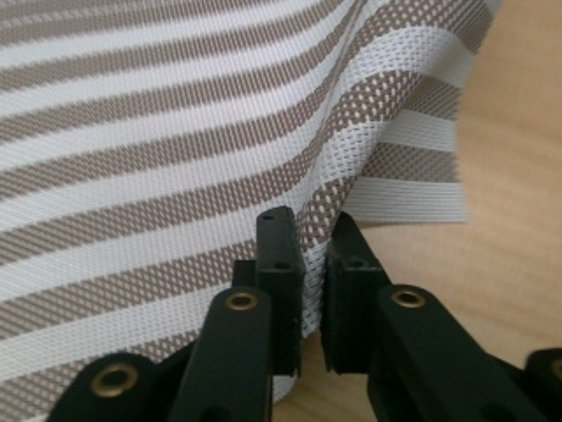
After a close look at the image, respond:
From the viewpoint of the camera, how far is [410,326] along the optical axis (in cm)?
6.5

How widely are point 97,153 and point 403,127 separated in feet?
0.364

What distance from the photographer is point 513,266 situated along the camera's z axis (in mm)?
133

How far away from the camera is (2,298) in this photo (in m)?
0.122

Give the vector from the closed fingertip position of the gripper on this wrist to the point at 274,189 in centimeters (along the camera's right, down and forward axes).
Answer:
(-0.7, -1.6, 1.6)

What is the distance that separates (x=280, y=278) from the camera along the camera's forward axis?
0.245 ft

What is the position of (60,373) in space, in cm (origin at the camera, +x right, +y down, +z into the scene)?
(-6.0, 4.4, 10.1)

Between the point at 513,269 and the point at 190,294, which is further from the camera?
the point at 513,269

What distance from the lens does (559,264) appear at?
13.5cm

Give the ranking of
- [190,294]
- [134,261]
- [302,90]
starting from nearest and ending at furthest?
1. [190,294]
2. [134,261]
3. [302,90]

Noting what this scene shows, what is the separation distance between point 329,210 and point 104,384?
56 mm

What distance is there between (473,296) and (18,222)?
0.159 meters

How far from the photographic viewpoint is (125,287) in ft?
0.413

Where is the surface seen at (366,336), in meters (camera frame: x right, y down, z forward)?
(0.017, 0.026, 0.078)

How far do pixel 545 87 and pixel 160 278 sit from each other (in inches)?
6.69

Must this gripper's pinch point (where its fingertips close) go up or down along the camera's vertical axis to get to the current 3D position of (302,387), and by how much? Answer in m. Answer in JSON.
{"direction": "down", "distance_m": 0.047}

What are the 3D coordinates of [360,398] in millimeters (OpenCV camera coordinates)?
(25, 58, 119)

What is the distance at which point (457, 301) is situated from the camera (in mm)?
128

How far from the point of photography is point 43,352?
11.5 centimetres

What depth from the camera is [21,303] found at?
0.401ft

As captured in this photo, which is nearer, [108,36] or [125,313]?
[125,313]

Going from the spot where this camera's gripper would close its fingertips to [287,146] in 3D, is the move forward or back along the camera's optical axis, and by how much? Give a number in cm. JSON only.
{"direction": "forward", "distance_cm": 3.2}

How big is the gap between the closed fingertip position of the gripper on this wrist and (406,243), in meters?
0.045

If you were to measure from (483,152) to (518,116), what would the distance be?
2.4 cm

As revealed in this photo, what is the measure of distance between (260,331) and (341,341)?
22mm

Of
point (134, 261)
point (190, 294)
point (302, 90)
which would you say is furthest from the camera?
point (302, 90)
